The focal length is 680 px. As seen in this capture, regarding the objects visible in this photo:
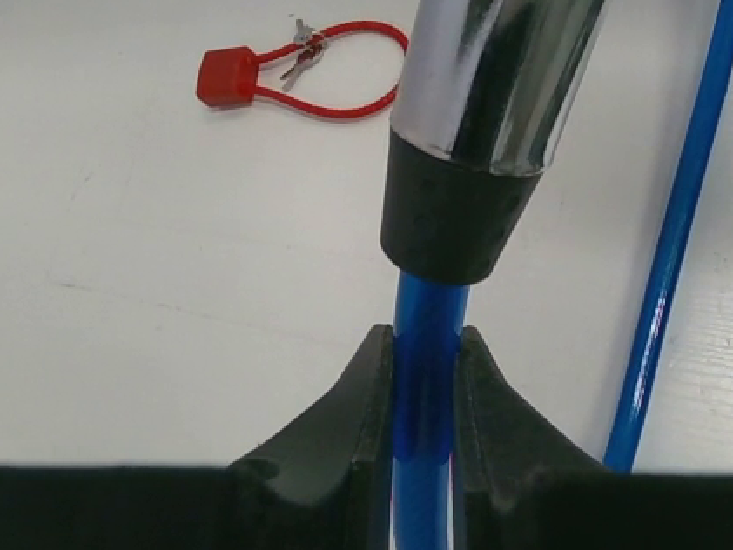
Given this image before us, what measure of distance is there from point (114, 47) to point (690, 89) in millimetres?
394

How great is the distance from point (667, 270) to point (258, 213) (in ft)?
0.752

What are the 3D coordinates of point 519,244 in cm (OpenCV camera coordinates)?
(7.4, -1.5, 32.0)

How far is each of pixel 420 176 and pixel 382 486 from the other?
4.3 centimetres

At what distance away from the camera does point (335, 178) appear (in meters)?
0.381

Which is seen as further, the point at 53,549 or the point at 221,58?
the point at 221,58

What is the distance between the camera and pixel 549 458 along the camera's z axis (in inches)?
3.03

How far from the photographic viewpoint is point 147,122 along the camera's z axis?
46.3 centimetres

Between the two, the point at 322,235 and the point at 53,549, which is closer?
the point at 53,549

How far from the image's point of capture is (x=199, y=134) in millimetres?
438

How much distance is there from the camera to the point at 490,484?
6.6 centimetres

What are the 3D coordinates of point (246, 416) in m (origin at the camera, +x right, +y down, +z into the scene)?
(-0.063, 0.076, 0.373)

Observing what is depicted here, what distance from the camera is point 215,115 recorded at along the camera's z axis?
43.5cm

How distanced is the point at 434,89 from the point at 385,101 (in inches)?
11.56

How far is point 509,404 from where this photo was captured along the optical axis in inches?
3.82

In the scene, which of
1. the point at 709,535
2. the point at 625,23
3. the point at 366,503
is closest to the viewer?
the point at 709,535

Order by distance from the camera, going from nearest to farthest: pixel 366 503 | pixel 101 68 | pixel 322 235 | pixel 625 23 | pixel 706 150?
pixel 366 503
pixel 706 150
pixel 625 23
pixel 322 235
pixel 101 68

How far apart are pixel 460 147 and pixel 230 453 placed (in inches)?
12.46

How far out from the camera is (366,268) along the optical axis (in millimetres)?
357

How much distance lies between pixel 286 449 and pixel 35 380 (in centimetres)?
42.6

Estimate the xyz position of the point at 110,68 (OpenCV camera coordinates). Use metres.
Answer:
(-0.180, -0.146, 0.493)

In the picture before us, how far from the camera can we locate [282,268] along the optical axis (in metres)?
0.383

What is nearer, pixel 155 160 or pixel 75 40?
pixel 155 160
